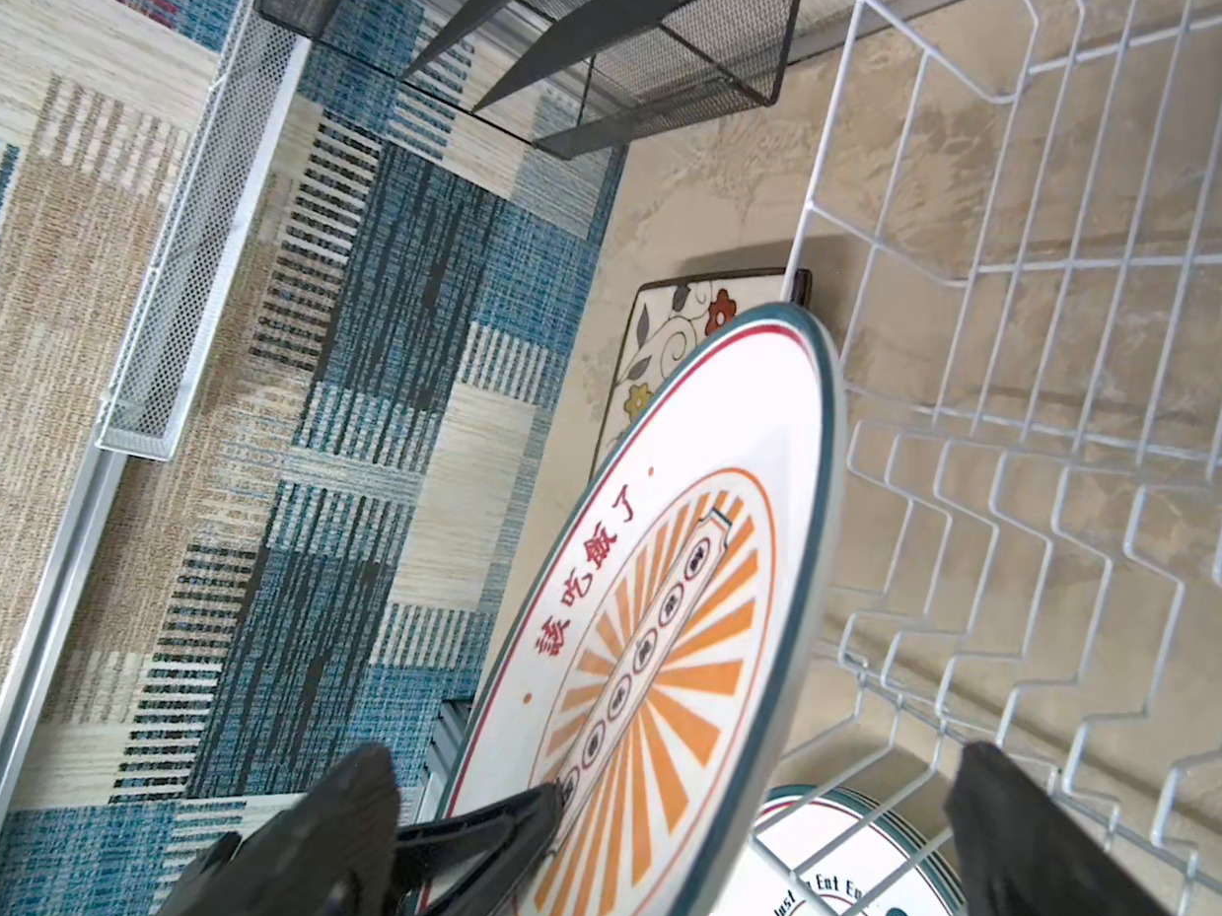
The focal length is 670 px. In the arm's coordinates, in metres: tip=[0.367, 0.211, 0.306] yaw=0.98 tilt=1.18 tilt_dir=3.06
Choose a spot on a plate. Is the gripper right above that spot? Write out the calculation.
Plate: at (649, 669)
Where the gripper would land: (744, 786)
Offset right in the picture ≈ -0.063 m
Offset up in the picture ≈ 0.024 m
Picture right, in the arm's axes = (cos(yaw), sin(yaw)) = (cos(0.98), sin(0.98)) = (0.557, 0.830)
Picture up, in the arm's axes = (-sin(yaw), cos(yaw)) = (-0.830, 0.557)
Move = offset right × picture right + offset up × picture up = -0.063 × (0.557, 0.830) + 0.024 × (-0.830, 0.557) = (-0.055, -0.039) m
Target = tip + move = (0.367, 0.211) + (-0.055, -0.039) = (0.312, 0.172) m
Length of the move = √((-0.055)² + (-0.039)²) = 0.067 m
Lined up (within 0.02 m)? 0.067 ≥ 0.02, so no
